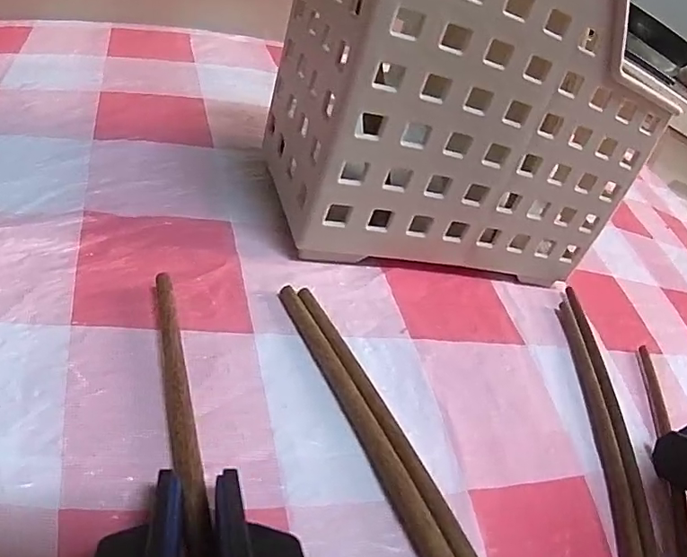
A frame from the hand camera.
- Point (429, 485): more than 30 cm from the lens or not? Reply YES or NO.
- NO
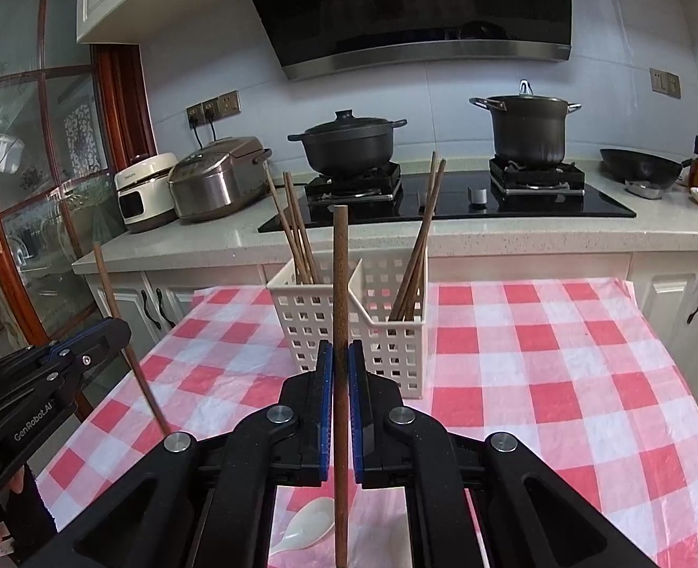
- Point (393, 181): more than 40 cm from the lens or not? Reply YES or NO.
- YES
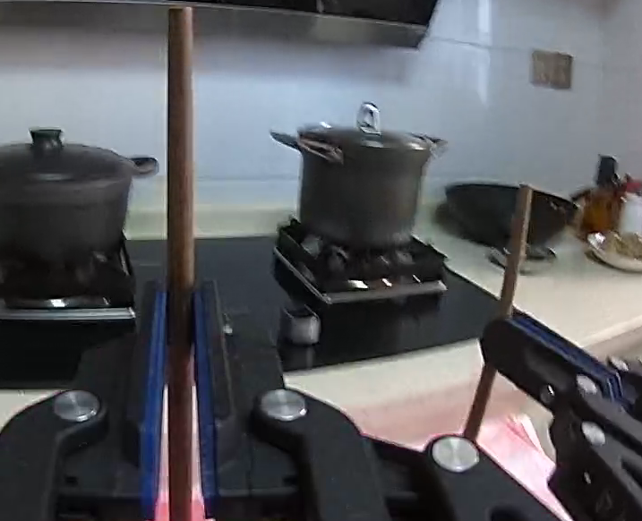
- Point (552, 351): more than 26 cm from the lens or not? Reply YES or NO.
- NO
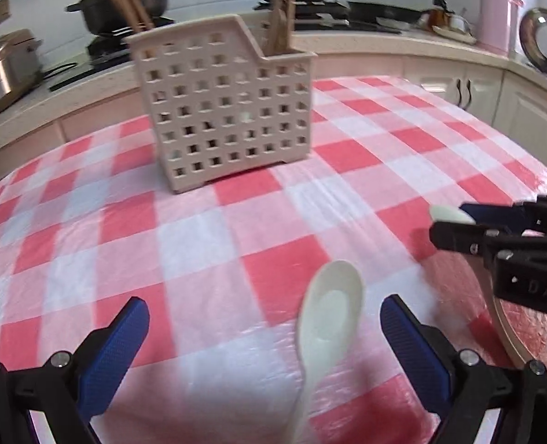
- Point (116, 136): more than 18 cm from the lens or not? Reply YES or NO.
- YES
